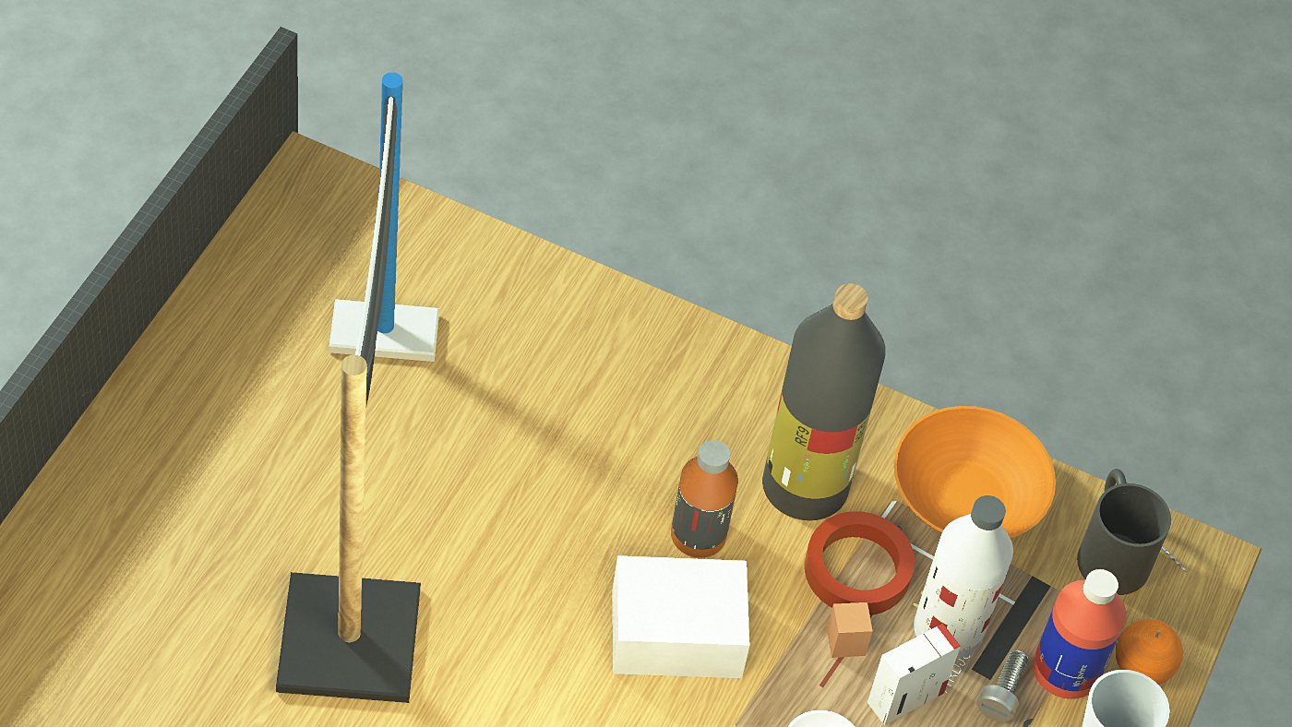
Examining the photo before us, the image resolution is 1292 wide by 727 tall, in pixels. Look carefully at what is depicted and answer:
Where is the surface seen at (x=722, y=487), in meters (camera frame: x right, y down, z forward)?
(0.073, 0.118, 2.771)

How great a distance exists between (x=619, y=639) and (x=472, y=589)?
17.5cm

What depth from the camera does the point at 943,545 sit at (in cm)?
270.4

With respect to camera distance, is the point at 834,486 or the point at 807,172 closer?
the point at 834,486

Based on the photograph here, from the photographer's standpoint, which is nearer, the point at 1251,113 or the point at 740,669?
the point at 740,669

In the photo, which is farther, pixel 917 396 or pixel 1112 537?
pixel 917 396

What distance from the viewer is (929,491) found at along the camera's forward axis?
2919 mm

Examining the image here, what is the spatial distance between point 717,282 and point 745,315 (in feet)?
0.217

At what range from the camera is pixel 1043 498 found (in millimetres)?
2894

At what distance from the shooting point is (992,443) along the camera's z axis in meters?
2.945

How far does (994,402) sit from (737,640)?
134.4 cm

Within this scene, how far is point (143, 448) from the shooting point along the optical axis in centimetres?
287.1

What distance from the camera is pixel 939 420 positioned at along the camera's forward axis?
2.935 metres

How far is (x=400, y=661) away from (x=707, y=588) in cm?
29.7

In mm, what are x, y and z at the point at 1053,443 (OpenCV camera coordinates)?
(555, 109, 3967)

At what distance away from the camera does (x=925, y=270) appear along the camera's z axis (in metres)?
4.124

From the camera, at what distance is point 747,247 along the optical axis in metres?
4.119

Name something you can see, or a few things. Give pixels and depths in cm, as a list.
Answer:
- bottle (824, 408): 273.7 cm
